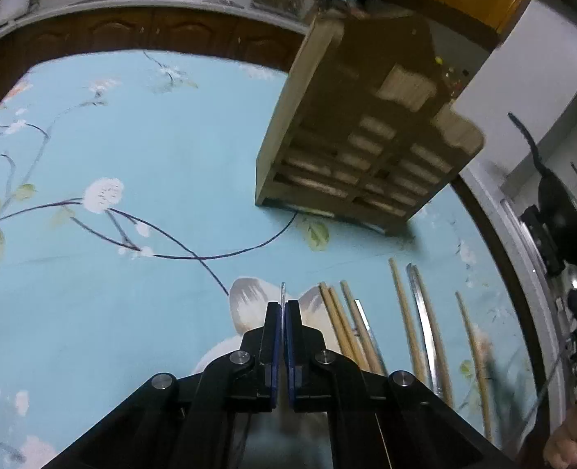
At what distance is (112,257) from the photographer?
0.120m

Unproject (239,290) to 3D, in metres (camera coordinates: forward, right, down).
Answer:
(0.144, -0.029, 0.033)

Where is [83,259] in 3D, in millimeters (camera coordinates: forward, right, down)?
(110, -118, 13)

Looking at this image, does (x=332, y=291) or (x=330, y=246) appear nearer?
(x=332, y=291)

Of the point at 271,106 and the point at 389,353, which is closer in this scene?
the point at 389,353

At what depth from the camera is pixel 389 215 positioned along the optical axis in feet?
0.715

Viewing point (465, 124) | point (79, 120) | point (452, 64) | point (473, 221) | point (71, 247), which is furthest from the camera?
point (452, 64)

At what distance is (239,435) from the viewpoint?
96 mm

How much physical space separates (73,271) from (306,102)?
163 mm

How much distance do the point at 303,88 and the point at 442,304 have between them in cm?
23.2

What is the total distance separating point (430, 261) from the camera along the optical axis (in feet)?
0.812

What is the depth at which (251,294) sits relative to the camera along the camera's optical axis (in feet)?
0.480

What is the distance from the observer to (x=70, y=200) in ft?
0.404

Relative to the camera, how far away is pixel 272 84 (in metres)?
0.347

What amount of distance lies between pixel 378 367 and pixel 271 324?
0.339ft

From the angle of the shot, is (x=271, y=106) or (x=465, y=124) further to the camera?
(x=271, y=106)

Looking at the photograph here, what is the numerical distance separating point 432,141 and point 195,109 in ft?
0.743

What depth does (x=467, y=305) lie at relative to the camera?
0.785 ft

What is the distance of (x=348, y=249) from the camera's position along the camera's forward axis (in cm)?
20.3

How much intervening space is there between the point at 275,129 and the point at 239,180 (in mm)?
51

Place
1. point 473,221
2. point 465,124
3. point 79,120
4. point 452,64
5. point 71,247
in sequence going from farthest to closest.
point 452,64, point 473,221, point 79,120, point 465,124, point 71,247

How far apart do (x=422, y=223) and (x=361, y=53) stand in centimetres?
23.8

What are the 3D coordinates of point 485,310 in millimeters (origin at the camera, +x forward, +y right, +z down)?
(254, 270, 100)
